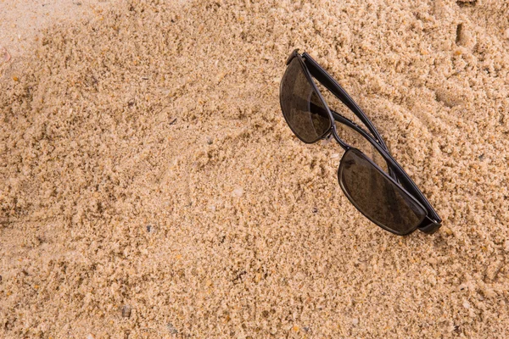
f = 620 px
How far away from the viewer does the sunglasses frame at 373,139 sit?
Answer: The depth is 0.371 m.
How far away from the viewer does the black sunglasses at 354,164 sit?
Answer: The depth is 0.368 m.
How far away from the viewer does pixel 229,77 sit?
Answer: The depth is 0.407 m.
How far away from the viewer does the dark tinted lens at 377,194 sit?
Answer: The depth is 0.366 m.
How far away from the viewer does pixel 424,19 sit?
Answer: The depth is 0.408 m.
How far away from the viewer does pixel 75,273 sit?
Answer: The depth is 0.374 m.
